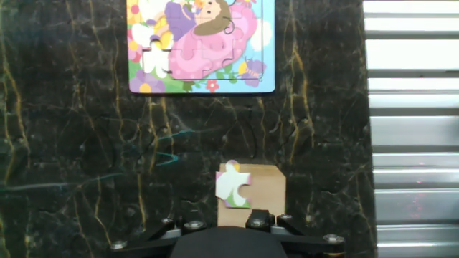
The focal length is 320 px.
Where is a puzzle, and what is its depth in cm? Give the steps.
Position in the image: (201, 46)
Edges: (128, 46), (274, 46)
Size in the image = 274 − 128 = 146 px
Actual size ≈ 14.8 cm
Distance from the camera = focal length × actual size ÷ size in the image = 320 × 14.8 ÷ 146 = 32.4 cm
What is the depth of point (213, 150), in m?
0.336
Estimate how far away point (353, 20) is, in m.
0.332
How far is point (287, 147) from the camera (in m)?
0.337
